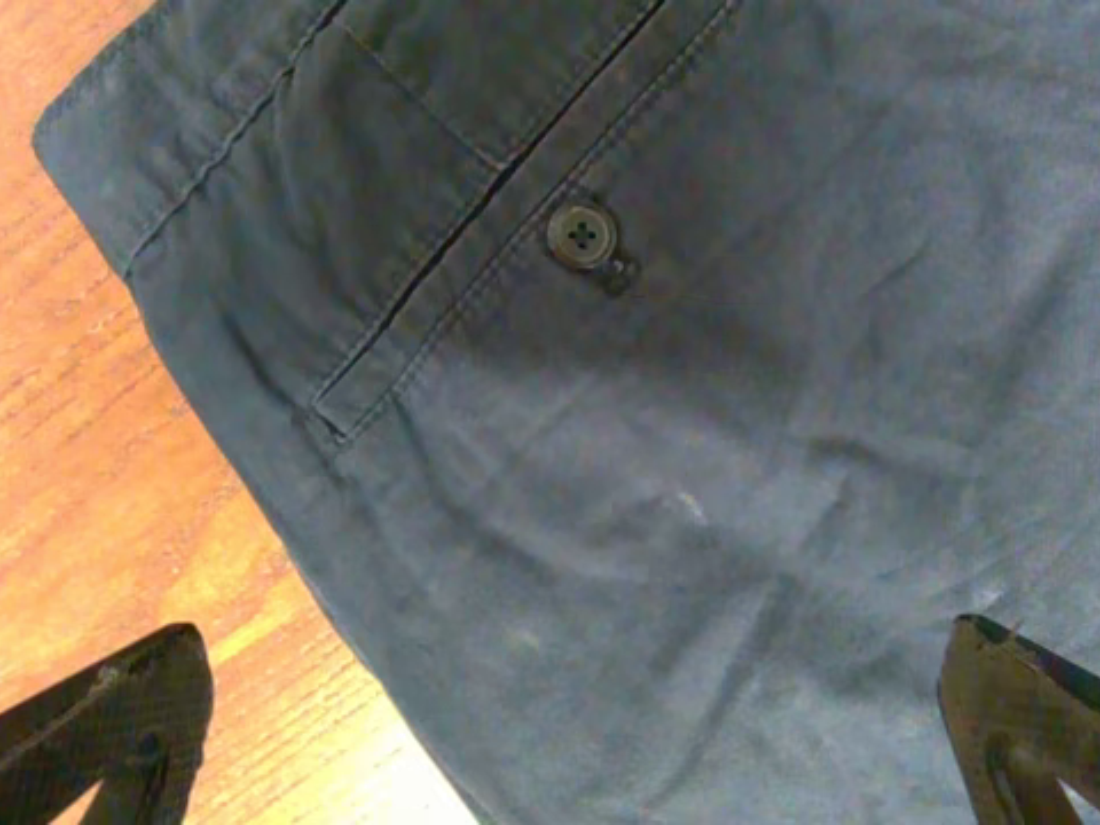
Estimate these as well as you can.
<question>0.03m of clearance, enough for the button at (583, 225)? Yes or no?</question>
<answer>yes</answer>
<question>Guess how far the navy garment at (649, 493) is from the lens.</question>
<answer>about 167mm</answer>
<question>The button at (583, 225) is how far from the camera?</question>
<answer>about 165mm</answer>
